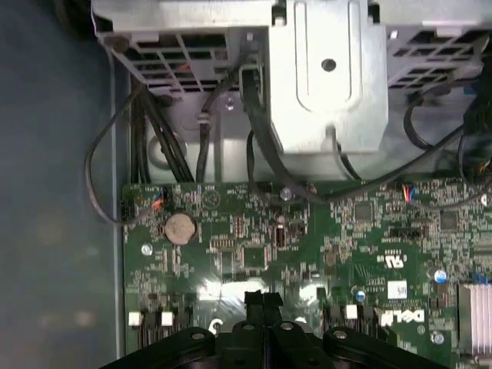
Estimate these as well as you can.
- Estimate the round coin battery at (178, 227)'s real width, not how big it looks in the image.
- 0.9 inches
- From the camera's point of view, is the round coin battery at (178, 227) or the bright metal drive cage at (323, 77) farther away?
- The round coin battery
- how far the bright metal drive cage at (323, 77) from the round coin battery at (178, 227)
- 5.1 inches
